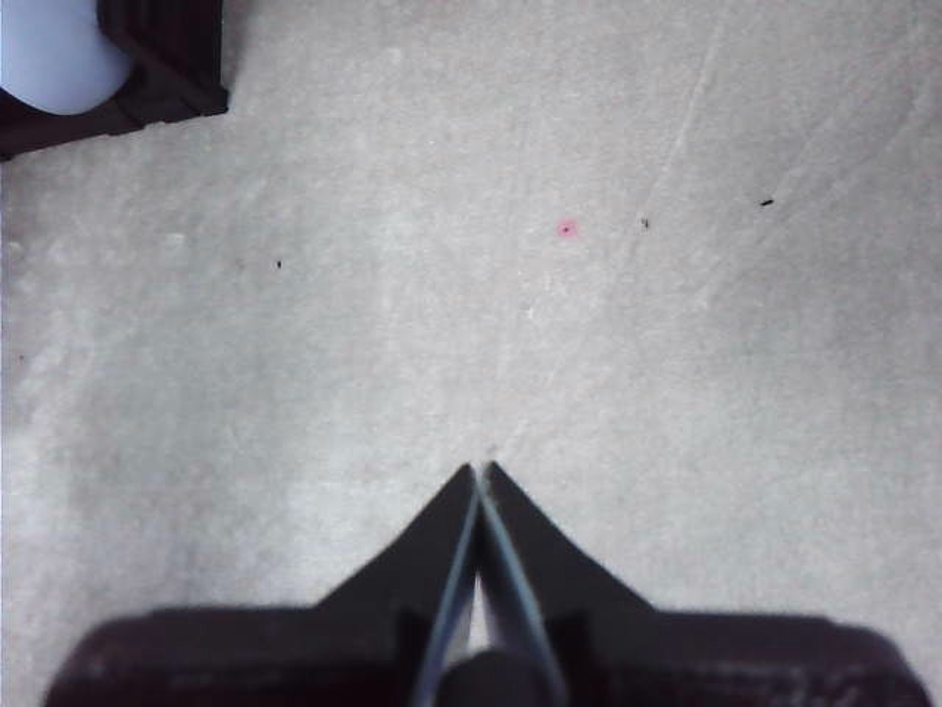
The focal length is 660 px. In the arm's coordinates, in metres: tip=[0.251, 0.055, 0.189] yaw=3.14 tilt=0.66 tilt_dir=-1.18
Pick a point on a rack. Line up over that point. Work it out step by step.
Rack: at (162, 61)
Going straight down, the gripper lands at: (591, 497)
Gap right in the picture ≈ -0.208 m
Gap up in the picture ≈ 0.219 m
Picture right, in the arm's axes = (cos(yaw), sin(yaw)) = (cos(3.14), sin(3.14)) = (-1.000, 0.002)
Picture up, in the arm's axes = (-sin(yaw), cos(yaw)) = (-0.002, -1.000)
Move = gap right × picture right + gap up × picture up = -0.208 × (-1.000, 0.002) + 0.219 × (-0.002, -1.000) = (0.208, -0.219) m
Target = tip + move = (0.251, 0.055) + (0.208, -0.219) = (0.459, -0.164) m
Distance to move = √(0.208² + (-0.219)²) = 0.302 m
Lined up before the move (within 0.02 m)? 0.302 ≥ 0.02, so no
